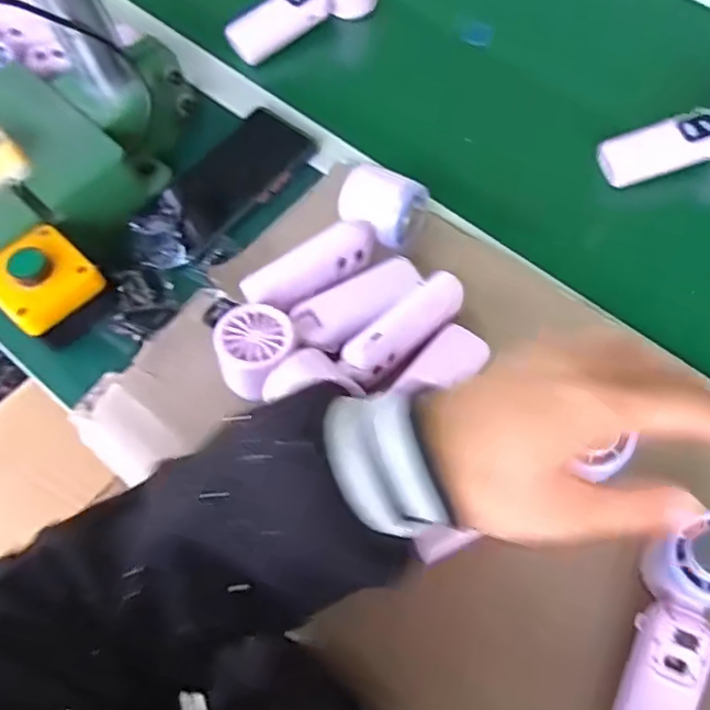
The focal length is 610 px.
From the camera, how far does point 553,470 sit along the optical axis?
0.253 meters

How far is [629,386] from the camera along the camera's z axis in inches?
10.27

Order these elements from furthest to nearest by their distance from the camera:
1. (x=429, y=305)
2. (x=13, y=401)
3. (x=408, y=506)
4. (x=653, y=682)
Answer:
(x=13, y=401)
(x=429, y=305)
(x=653, y=682)
(x=408, y=506)

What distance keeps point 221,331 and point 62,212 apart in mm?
198

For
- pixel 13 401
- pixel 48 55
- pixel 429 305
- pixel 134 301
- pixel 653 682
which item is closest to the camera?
pixel 653 682

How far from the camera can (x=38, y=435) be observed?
2.466 ft

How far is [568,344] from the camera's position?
0.273 meters

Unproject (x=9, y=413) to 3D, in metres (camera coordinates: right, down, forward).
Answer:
(-0.374, 0.067, 0.723)

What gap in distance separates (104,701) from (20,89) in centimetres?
51.1

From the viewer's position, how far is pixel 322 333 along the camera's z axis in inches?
18.30

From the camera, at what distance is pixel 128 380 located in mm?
494

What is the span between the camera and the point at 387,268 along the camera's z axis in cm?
48.8

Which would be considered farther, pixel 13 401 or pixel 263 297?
pixel 13 401

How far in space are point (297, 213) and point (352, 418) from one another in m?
0.337

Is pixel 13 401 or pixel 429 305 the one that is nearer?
pixel 429 305

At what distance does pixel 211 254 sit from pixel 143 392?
13.5cm

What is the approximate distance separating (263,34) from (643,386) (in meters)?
0.552

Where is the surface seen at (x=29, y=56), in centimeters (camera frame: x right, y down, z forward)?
(-29.4, -27.2, 61.9)

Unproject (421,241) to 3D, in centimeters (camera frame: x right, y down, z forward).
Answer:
(6.1, -9.7, 53.5)

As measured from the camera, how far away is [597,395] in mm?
261

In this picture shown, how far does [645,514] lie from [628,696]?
17.6cm

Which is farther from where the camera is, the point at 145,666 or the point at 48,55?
the point at 48,55

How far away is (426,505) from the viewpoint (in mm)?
255
